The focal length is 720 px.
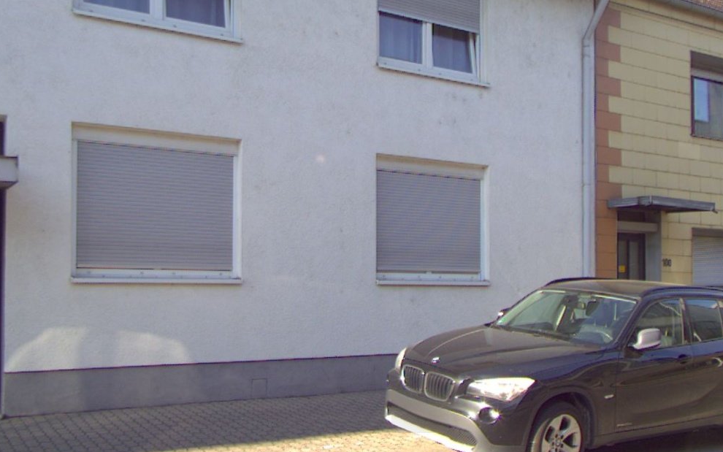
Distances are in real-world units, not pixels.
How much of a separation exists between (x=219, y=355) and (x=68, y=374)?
5.59 ft

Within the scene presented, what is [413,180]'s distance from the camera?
10011 mm

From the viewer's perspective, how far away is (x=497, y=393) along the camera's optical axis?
5932 millimetres

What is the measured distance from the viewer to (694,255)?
1380 cm

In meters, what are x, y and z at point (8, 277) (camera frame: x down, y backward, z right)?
(0.49, -6.93, -3.57)

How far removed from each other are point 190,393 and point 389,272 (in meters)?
3.15

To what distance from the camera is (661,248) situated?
12.8m

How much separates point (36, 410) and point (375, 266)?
14.8ft

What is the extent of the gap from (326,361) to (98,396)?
9.34 feet

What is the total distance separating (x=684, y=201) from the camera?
1318cm

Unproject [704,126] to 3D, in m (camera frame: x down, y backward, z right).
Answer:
(-1.86, -15.11, 6.73)

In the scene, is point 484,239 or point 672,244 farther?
point 672,244

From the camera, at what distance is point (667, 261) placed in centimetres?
1286

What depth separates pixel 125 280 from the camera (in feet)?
25.3

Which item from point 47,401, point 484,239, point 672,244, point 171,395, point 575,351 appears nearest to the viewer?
point 575,351

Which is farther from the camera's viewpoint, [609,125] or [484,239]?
[609,125]

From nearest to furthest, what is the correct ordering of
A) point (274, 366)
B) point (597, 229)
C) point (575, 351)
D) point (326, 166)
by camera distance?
point (575, 351)
point (274, 366)
point (326, 166)
point (597, 229)

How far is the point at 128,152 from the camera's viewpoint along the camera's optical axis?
783cm

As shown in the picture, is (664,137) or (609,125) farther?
(664,137)

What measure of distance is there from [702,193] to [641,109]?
2070 millimetres

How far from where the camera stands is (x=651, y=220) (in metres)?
12.8

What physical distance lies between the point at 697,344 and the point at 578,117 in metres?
4.78

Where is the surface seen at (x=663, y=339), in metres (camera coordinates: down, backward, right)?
(1.21, -8.13, 3.25)
